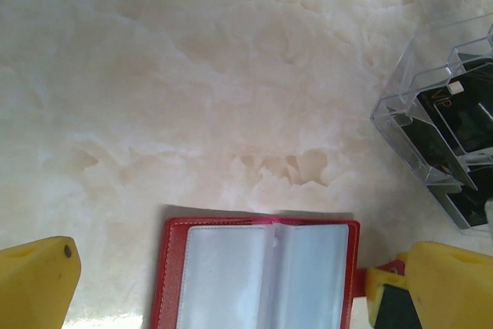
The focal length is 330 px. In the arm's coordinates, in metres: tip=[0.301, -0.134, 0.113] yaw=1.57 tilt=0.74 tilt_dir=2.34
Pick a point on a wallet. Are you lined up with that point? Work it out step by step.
Wallet: pixel (235, 275)
Going straight down, the gripper lands at: (140, 202)
Error right in the picture ~ 0.061 m
Error up in the picture ~ -0.051 m
Picture right, in the arm's axes = (cos(yaw), sin(yaw)) = (cos(1.57), sin(1.57)) = (0.001, 1.000)
Picture up, in the arm's axes = (-sin(yaw), cos(yaw)) = (-1.000, 0.001)
Move = error right * picture right + error up * picture up = 0.061 * (0.001, 1.000) + (-0.051) * (-1.000, 0.001) = (0.051, 0.061) m
Goal = tip + move = (0.301, -0.134) + (0.051, 0.061) = (0.352, -0.073) m
Distance to move = sqrt(0.051**2 + 0.061**2) = 0.080 m
Lined up (within 0.02 m)? 0.080 >= 0.02, so no
